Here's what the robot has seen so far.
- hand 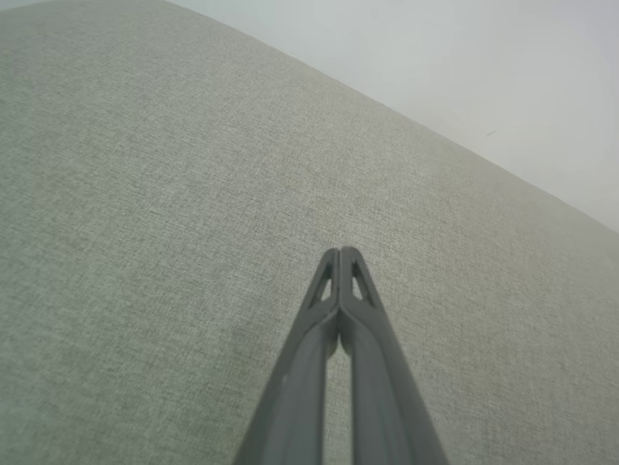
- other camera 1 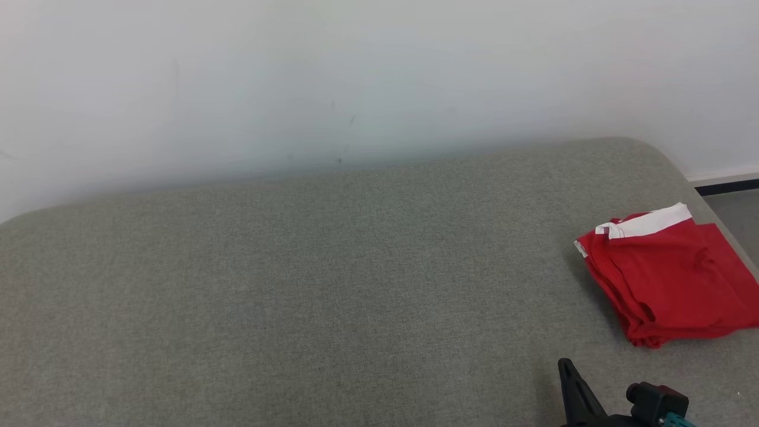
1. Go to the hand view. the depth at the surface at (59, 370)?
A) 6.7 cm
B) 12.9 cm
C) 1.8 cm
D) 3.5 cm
B
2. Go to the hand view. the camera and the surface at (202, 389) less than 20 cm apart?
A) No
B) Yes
B
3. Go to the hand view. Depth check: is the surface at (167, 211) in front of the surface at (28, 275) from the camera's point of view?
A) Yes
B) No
B
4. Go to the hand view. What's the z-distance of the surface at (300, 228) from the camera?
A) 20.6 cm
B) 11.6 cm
A
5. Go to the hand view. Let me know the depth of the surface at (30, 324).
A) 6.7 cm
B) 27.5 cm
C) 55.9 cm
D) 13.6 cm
D
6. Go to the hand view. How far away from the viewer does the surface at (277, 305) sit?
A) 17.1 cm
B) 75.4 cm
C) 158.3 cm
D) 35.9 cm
A
